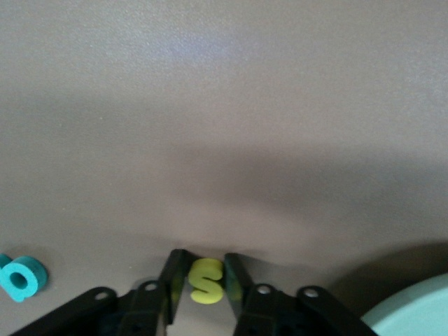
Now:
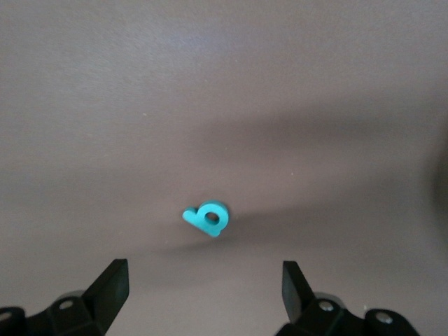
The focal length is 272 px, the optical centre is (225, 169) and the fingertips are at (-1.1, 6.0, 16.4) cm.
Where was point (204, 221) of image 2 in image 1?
[8, 280]
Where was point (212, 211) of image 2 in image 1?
[21, 272]
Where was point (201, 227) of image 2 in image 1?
[4, 285]
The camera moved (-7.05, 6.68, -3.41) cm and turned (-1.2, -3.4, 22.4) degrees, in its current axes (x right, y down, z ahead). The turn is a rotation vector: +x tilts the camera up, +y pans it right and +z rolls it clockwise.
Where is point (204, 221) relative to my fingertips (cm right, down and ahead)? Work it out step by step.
Match in image 1: (8, 280)
Lens distortion: small
Without the rotation = (8, 280) rotated by (1.2, 3.4, -22.4) degrees = (89, 337)
Disparity in y = 337 - 221 = 116 px
Pixels from centre = 337 - 169 = 168 px
Depth = (focal length * move down - pixels from centre * move ahead) / disparity = (272 * 6.68 - 168 * (-3.41)) / 116 = (1816.96 - (-572.88)) / 116 = 2389.84 / 116 = 20.6 cm
Right of the camera = (x - centre x) * depth / focal length = (204 - 225) * 20.6 / 272 = -1.6 cm
Down from the camera = (y - centre y) * depth / focal length = (221 - 169) * 20.6 / 272 = 3.9 cm
From the fingertips = (right, down, depth) - fingertips = (-1.6, 3.9, 20.6) - (-1.1, 6.0, 16.4) = (-0.5, -2.1, 4.2) cm
Between the fingers? no
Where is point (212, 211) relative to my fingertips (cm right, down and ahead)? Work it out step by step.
Match in image 1: (21, 272)
Lens distortion: small
Without the rotation = (21, 272) rotated by (1.2, 3.4, -22.4) degrees = (97, 326)
Disparity in x = 97 - 212 = -115 px
Pixels from centre = 97 - 225 = -128 px
Depth = (focal length * move right - pixels from centre * move ahead) / disparity = (272 * (-7.05) - (-128) * (-3.41)) / (-115) = (-1917.6 - 436.48) / (-115) = -2354.08 / (-115) = 20.5 cm
Right of the camera = (x - centre x) * depth / focal length = (212 - 225) * 20.5 / 272 = -1.0 cm
Down from the camera = (y - centre y) * depth / focal length = (211 - 169) * 20.5 / 272 = 3.2 cm
From the fingertips = (right, down, depth) - fingertips = (-1.0, 3.2, 20.5) - (-1.1, 6.0, 16.4) = (0.1, -2.8, 4.1) cm
Between the fingers? no
